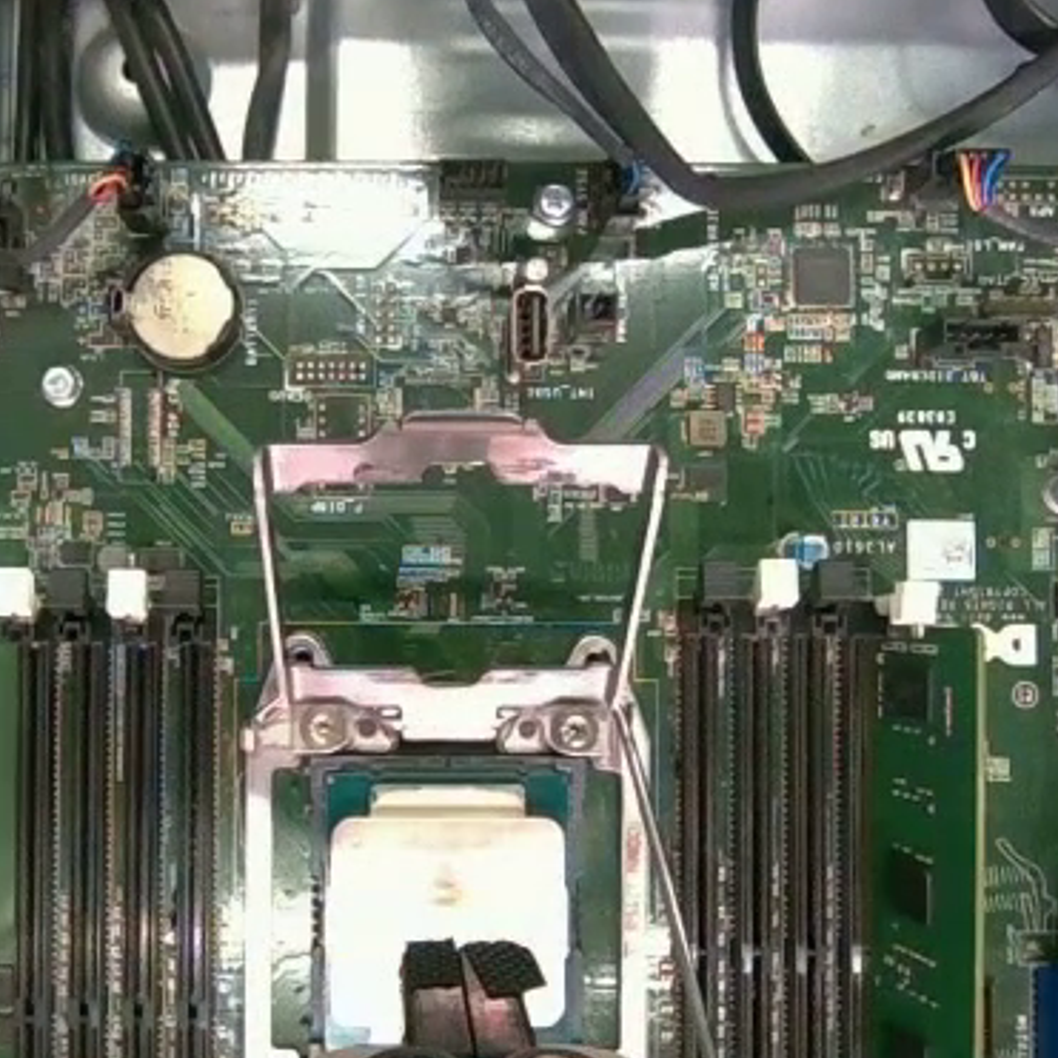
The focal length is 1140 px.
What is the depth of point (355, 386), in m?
0.218
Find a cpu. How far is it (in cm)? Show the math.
Pixel: (443, 868)
Endpoints: (320, 915), (568, 915)
Apparent size = 568 − 320 = 248 px
Physical size ≈ 4.5 cm
Distance = focal length × physical size ÷ apparent size = 1140 × 4.5 ÷ 248 = 20.7 cm
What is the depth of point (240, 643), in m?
0.216
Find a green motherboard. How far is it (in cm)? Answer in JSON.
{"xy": [913, 377], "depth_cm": 21.7}
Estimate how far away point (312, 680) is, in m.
0.213
